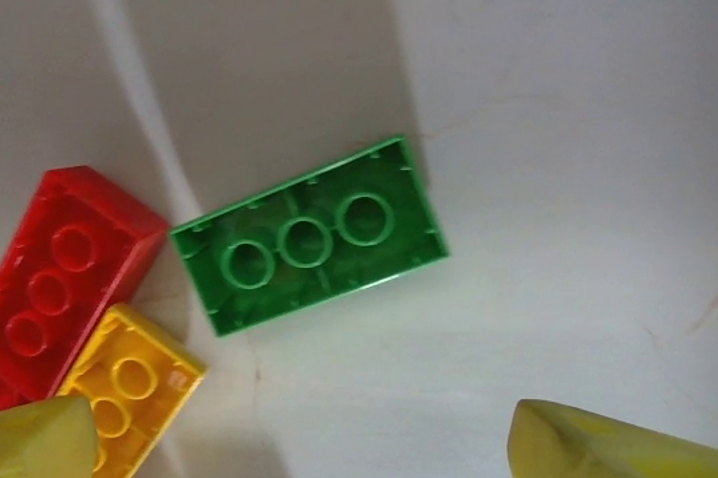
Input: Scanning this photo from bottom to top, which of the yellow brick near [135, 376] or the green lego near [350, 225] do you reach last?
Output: The green lego.
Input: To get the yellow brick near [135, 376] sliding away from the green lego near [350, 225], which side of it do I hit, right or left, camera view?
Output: Right.
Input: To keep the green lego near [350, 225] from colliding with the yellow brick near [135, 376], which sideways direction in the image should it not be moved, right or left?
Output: Left.
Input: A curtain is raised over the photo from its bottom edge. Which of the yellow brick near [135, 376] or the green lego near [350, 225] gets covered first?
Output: The yellow brick.
